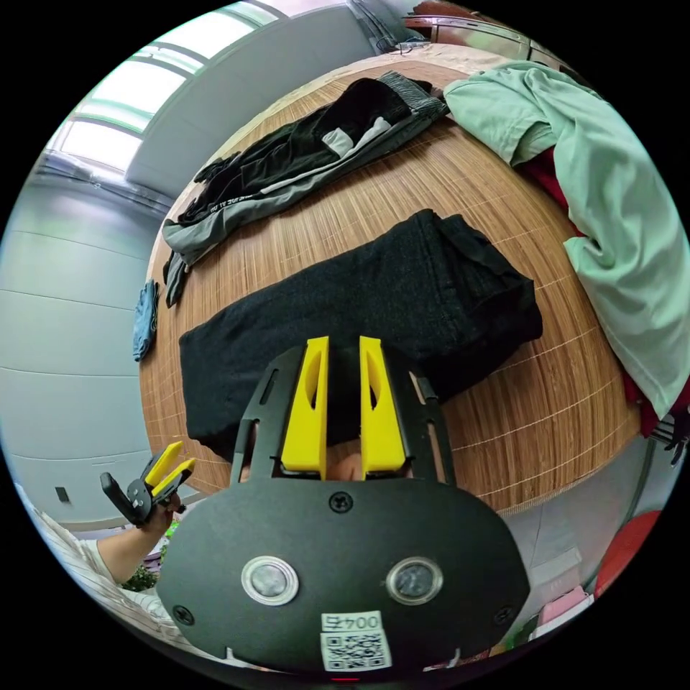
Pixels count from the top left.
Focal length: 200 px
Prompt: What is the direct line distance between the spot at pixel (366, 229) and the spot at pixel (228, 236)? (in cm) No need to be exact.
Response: roughly 41 centimeters

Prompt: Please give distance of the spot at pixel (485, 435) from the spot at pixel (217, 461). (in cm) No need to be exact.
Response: 56 centimeters or so.

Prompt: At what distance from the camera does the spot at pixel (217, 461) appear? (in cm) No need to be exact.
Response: It's roughly 40 centimeters from the lens.

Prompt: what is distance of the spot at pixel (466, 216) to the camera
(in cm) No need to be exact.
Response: I'd say 21 centimeters.

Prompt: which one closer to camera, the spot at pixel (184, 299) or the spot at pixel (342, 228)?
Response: The spot at pixel (342, 228) is nearer.

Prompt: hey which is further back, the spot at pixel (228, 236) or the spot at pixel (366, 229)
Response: The spot at pixel (228, 236).

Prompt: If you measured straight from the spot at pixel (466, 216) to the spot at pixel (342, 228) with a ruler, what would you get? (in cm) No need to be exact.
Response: Estimated: 19 centimeters.

